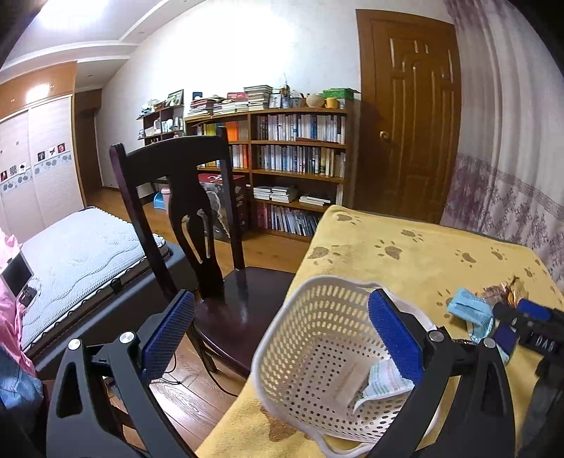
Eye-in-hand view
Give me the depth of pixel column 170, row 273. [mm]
approximately 1088mm
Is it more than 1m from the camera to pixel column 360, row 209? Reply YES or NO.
YES
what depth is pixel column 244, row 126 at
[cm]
approximately 175.7cm
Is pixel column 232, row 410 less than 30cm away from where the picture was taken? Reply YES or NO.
YES
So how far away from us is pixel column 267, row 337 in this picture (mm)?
approximately 151mm
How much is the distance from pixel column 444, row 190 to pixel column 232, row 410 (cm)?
approximately 189.8cm
